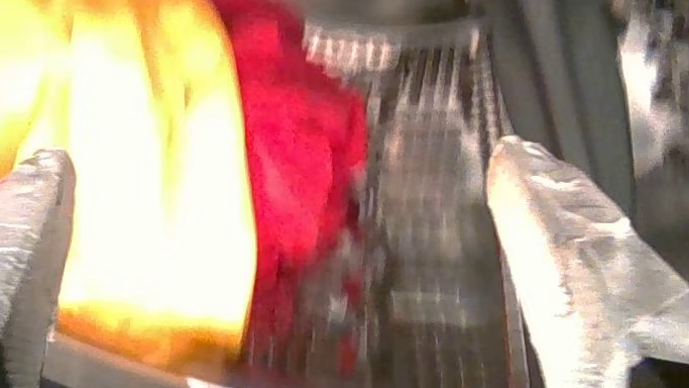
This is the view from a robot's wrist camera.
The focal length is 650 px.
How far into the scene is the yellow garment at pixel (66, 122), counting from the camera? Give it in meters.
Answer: 0.244 meters.
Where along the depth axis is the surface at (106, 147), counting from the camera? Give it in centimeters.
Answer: 24.6 centimeters.
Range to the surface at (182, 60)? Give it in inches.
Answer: 10.7 inches.
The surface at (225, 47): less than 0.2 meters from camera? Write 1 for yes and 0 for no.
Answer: 0
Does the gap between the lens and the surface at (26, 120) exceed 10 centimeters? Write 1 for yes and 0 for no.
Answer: 1
